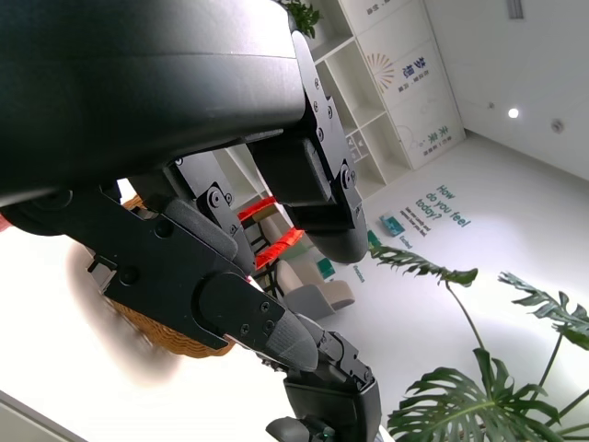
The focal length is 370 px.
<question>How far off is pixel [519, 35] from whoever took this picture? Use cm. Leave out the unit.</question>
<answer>259</answer>
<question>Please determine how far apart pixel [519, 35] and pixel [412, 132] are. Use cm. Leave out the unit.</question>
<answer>147</answer>
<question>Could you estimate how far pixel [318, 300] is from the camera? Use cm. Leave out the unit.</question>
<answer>283</answer>
